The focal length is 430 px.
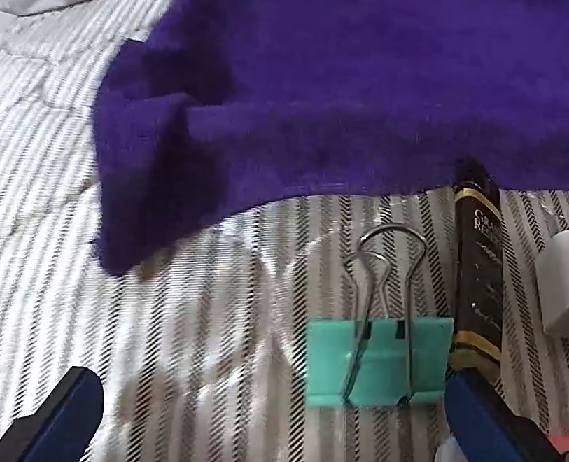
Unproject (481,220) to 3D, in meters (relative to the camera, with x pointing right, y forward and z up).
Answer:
(0.068, 0.138, 0.004)

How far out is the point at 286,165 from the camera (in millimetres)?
152

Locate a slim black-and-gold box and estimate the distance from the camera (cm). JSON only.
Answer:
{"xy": [479, 283], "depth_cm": 12.4}

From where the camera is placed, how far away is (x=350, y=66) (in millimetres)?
205

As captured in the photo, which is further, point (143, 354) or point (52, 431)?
point (143, 354)

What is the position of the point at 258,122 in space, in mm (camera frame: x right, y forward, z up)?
(-8, 139, 36)

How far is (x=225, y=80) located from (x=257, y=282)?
0.352ft

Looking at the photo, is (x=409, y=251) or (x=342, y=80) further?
(x=342, y=80)

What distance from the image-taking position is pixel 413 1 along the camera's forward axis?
0.834 ft

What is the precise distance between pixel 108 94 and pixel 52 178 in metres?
0.07

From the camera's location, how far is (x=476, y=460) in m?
0.08

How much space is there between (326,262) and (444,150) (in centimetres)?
5.9

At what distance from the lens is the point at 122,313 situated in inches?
5.38

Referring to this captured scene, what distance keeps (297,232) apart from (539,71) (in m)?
0.18

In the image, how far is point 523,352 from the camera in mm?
123

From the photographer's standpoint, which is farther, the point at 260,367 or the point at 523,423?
the point at 260,367

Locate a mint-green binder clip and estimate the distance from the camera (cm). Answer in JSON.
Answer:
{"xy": [377, 360], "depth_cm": 11.1}

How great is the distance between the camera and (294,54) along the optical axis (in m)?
0.21

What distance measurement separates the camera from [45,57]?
247mm

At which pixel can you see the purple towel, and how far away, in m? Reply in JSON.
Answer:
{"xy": [388, 80], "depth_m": 0.198}
